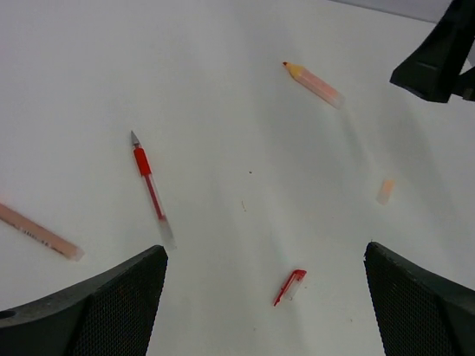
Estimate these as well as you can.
### How far does the hand need to go straight ahead to be even with the orange pen seen at [0, 211]?
Close to 9.8 centimetres.

### State the lateral offset of the orange pen seen at [0, 211] with respect to the gripper tips.
22.1 centimetres to the left, roughly.

